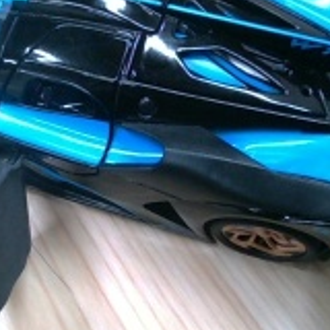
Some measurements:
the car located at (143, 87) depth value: 8 centimetres
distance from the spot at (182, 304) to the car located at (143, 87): 5 centimetres
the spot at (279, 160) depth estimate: 7 centimetres
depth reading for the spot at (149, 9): 8 centimetres
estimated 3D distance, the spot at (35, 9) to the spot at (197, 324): 7 centimetres
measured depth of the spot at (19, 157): 8 centimetres
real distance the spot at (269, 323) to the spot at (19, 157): 6 centimetres
